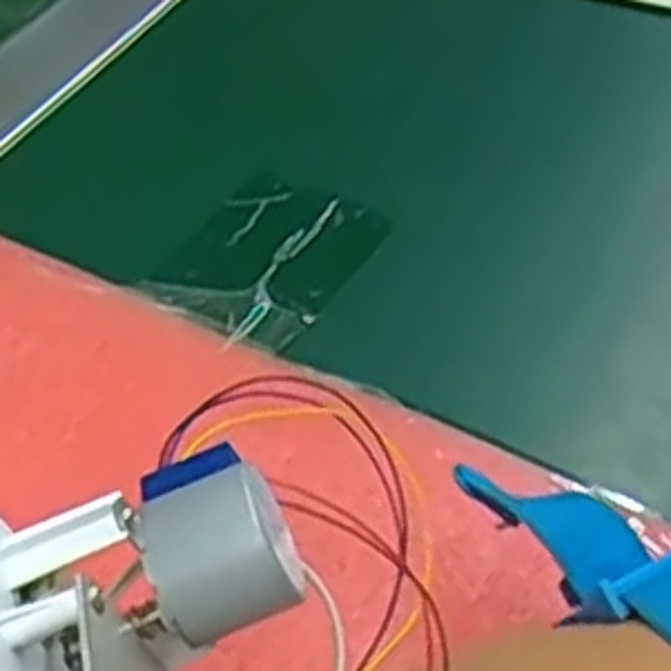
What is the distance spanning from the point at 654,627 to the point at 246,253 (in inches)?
8.51

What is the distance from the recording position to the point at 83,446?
338 mm

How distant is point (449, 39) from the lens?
0.526 meters

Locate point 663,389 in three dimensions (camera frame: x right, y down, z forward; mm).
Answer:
(101, 16, 390)

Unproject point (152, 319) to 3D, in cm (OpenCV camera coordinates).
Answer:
(-5.5, -0.5, 37.2)

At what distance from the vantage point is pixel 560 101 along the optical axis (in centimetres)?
49.7

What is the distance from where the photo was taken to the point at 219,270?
0.403 metres

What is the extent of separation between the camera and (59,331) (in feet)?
1.188

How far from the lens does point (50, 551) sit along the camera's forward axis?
185 millimetres

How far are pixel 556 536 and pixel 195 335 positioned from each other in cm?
15.1

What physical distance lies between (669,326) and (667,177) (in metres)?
0.084

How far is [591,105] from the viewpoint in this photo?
49.3 cm

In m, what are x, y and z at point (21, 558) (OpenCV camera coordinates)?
(-0.047, 0.033, 0.186)

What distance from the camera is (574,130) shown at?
491mm

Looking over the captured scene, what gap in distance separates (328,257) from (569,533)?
0.587 feet

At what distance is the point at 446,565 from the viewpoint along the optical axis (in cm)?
32.0
